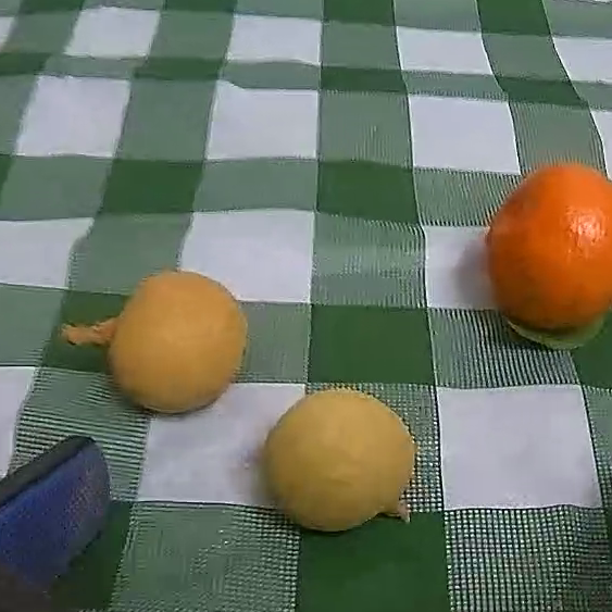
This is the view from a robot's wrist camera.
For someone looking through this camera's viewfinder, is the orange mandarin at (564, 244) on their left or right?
Right.
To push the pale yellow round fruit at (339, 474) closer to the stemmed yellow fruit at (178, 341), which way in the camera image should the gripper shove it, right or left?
Left.
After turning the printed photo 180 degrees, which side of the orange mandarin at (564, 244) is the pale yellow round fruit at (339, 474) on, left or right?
Right.
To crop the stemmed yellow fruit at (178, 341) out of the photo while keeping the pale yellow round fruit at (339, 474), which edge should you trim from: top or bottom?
Top.
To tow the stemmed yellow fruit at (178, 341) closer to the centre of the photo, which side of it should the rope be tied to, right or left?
Right.
